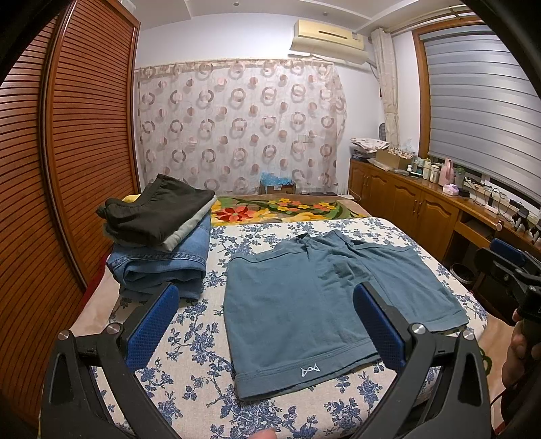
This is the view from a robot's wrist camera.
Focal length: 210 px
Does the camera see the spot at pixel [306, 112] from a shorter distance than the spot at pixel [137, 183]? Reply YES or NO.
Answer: NO
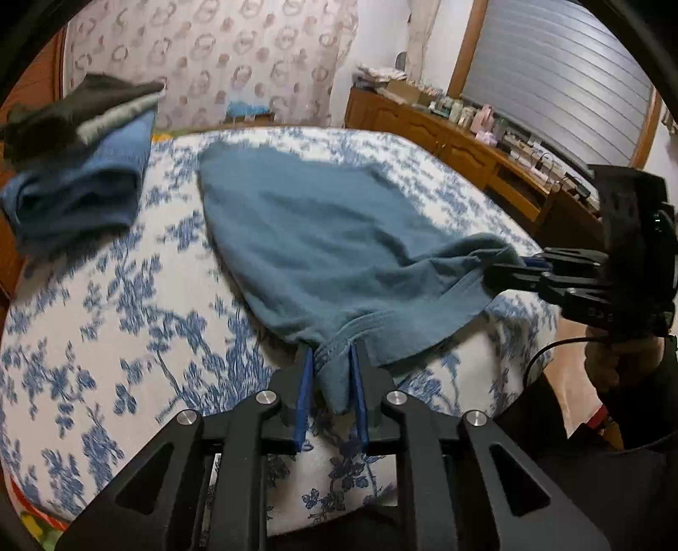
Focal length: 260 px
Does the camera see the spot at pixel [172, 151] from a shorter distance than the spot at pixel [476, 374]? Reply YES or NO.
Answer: NO
